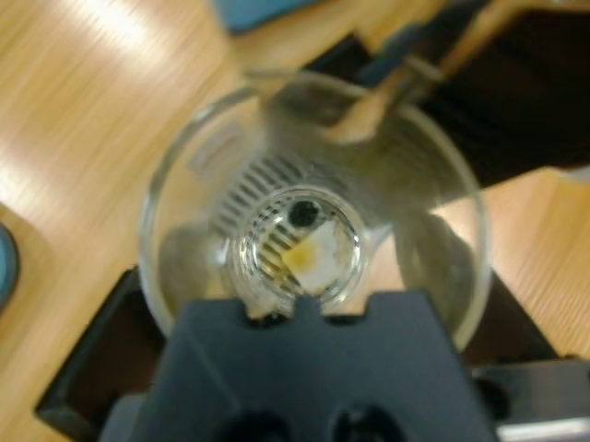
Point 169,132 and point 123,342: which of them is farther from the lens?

point 169,132

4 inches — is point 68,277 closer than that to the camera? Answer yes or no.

no

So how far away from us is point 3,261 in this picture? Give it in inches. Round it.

6 inches

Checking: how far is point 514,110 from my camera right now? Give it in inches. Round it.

2 inches

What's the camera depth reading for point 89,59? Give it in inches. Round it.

7 inches

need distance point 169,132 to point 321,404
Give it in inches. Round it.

7 inches

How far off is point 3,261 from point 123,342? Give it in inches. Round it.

5 inches

